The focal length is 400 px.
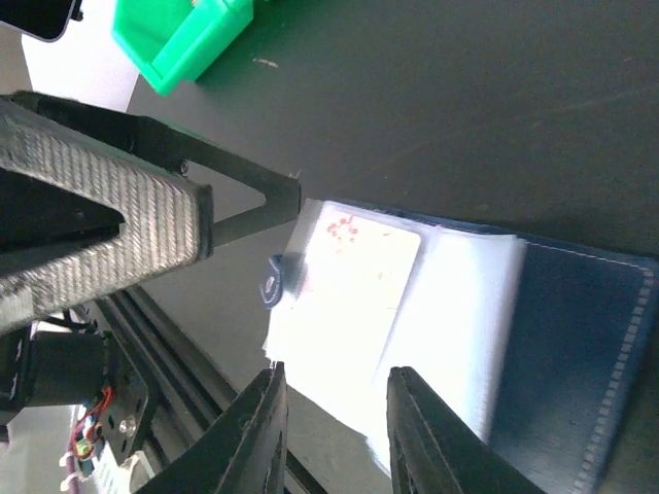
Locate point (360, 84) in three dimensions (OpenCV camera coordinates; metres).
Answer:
(0.021, -0.095, 0.234)

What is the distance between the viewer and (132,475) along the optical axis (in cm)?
30.4

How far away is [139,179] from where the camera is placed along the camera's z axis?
7.3cm

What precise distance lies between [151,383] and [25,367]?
0.097 metres

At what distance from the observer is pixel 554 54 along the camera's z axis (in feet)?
0.524

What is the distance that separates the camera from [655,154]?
0.130 meters

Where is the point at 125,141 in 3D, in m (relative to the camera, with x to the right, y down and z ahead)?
(-0.080, -0.043, 0.160)

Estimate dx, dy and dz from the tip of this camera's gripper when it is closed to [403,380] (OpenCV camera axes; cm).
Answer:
(1.3, -0.6, -1.4)

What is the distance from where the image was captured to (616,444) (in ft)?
0.397

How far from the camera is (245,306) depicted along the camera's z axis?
264 millimetres

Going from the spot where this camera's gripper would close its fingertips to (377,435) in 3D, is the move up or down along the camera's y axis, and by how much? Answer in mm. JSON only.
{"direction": "down", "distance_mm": 46}

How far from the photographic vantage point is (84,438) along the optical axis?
0.353 meters

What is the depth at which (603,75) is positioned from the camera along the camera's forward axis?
145 millimetres

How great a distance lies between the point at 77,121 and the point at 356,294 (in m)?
0.127

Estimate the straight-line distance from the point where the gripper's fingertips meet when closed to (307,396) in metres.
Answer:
0.110

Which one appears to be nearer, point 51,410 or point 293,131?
point 293,131

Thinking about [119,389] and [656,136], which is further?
[119,389]

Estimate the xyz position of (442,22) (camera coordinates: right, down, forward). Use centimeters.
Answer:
(5.9, -11.5, 20.3)

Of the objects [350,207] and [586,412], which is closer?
[586,412]

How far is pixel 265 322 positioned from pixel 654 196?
19.6cm

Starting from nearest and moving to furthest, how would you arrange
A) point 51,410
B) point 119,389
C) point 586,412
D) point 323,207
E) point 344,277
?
point 586,412, point 344,277, point 323,207, point 119,389, point 51,410

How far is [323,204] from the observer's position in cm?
21.3

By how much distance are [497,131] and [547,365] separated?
0.095m

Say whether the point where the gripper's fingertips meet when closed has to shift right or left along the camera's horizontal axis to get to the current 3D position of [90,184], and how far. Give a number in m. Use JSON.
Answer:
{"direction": "left", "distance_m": 0.046}

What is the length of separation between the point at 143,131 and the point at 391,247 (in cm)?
11.7

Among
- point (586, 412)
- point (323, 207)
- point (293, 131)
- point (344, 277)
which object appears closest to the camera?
point (586, 412)

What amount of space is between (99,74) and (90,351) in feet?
1.391
